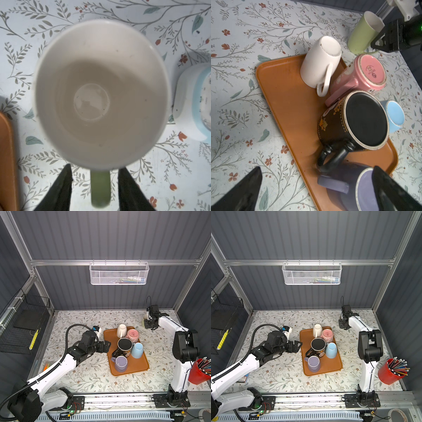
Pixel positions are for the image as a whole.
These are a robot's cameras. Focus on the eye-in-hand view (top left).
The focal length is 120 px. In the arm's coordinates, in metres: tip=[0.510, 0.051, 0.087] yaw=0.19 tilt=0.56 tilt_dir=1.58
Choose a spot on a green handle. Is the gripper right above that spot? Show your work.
Green handle: at (100, 188)
Spot straight below the gripper: (93, 170)
Offset right in the image ≈ 0.002 m
Offset up in the image ≈ -0.004 m
Image right, in the arm's axes = (cos(yaw), sin(yaw)) = (cos(0.19), sin(0.19)) = (0.982, 0.189)
Image up, in the arm's axes = (-sin(yaw), cos(yaw)) = (-0.189, 0.982)
Move = offset right × image right + offset up × image up = 0.002 × (0.982, 0.189) + (-0.004) × (-0.189, 0.982) = (0.003, -0.004) m
New position = tip + move = (0.510, 0.051) + (0.003, -0.004) = (0.513, 0.047) m
Length of the move = √(0.003² + (-0.004)²) = 0.005 m
Lined up (within 0.02 m)? 0.005 < 0.02, so yes
